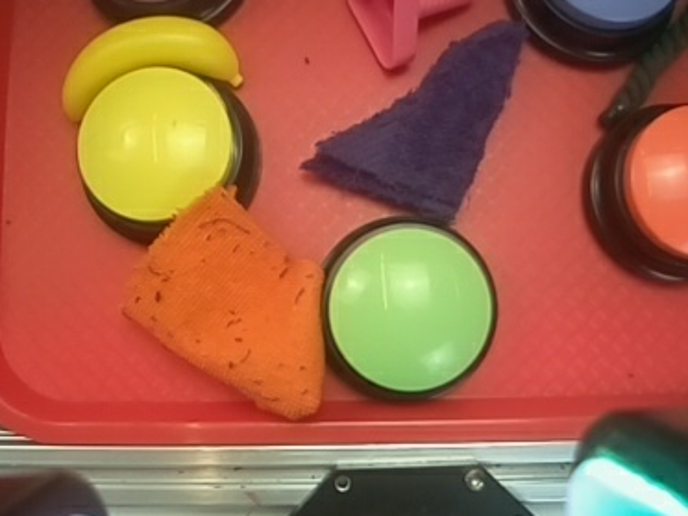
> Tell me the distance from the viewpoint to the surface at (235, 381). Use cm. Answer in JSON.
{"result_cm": 26.5}
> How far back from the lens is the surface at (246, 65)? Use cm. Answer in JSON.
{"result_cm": 30.9}
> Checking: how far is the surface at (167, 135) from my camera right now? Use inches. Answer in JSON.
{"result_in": 10.7}
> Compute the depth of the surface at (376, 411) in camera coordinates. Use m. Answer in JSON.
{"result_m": 0.283}
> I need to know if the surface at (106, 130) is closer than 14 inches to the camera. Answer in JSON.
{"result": true}
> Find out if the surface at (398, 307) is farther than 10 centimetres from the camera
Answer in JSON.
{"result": true}
